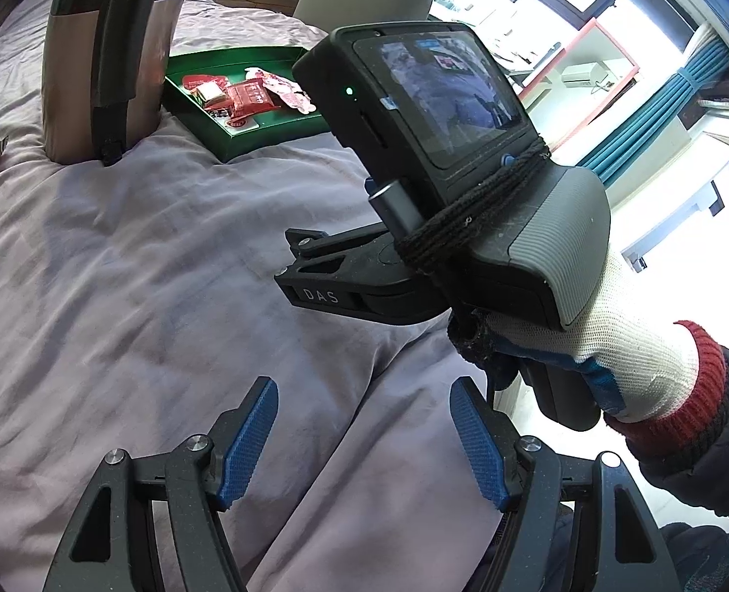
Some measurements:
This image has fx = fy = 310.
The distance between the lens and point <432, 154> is 7.5 cm.
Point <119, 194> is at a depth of 17.3 cm.
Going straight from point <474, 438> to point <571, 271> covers 5.9 cm.
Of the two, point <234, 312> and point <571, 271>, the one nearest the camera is point <571, 271>.
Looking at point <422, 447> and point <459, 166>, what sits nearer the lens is point <459, 166>.
